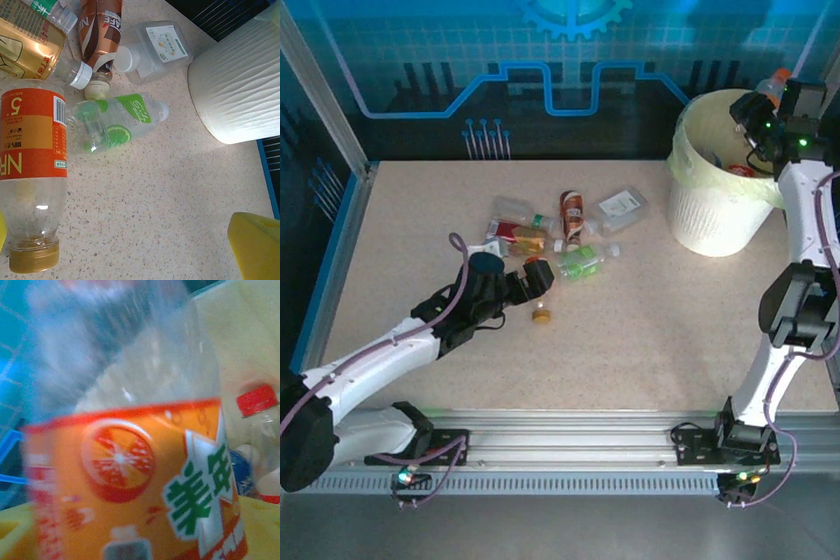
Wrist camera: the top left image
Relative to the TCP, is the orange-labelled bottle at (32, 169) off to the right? No
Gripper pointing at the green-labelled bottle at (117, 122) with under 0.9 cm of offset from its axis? No
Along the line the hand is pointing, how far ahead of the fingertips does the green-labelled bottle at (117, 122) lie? 0.159 m
